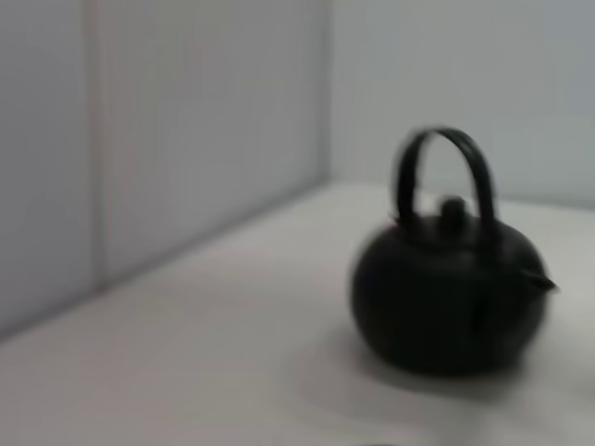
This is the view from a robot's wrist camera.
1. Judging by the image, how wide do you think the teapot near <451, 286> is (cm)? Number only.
10.9
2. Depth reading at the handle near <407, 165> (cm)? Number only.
45.4
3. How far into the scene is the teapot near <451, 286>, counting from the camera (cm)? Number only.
42.8
